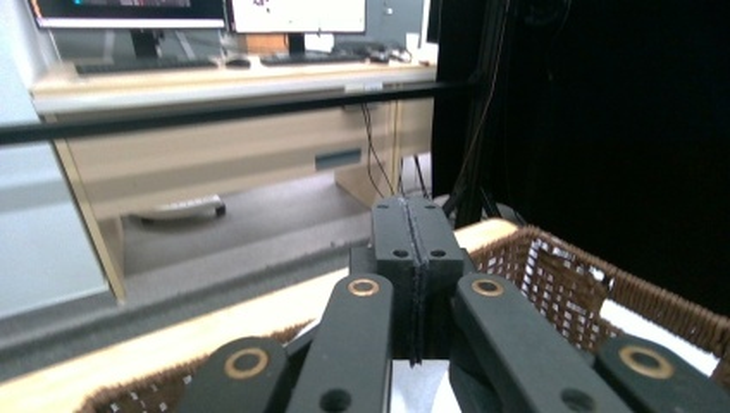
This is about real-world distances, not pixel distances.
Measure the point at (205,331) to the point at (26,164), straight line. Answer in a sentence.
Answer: Between the point at (205,331) and the point at (26,164), the distance is 1.0 meters.
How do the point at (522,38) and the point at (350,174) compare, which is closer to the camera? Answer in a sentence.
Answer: Weighing the point at (522,38) against the point at (350,174) for camera distance, the nearer is the point at (522,38).
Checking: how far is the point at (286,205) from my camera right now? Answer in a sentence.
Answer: In this image, the depth of the point at (286,205) is roughly 2.0 meters.
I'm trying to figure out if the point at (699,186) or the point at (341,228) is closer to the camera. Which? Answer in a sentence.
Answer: Weighing the point at (699,186) against the point at (341,228) for camera distance, the nearer is the point at (699,186).
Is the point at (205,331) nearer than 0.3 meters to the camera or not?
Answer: no
